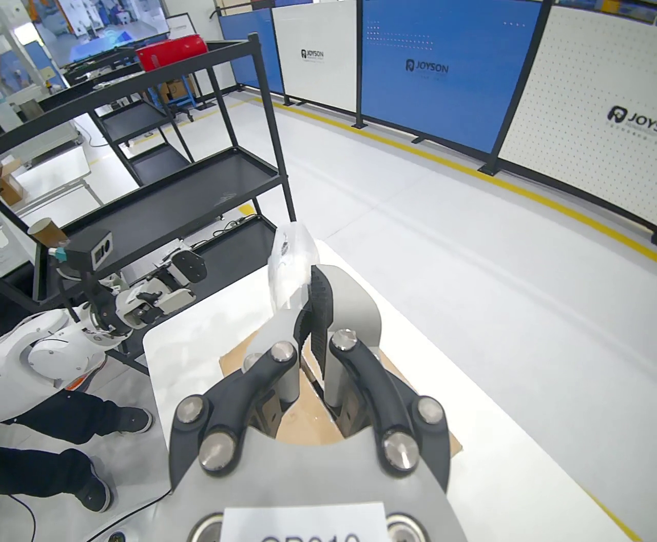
(1) How far into the scene is point (427,434), counting from the camera?
Solution: about 2.8in
(2) Report the depth value at the brown paper cup at (46,233).
Solution: about 26.6in
(3) Given point (479,33) and the red cylinder at (171,54), return the one closer to the camera.
Solution: the red cylinder at (171,54)
(4) i need the depth for point (556,432)
Solution: about 35.6in
(5) depth from camera for point (129,108)
Solution: about 61.5in
(6) Between point (382,184) and point (131,304), which is nearer the lens?
Solution: point (131,304)
(7) What's the depth of point (449,128) in this frame?
Solution: about 77.3in
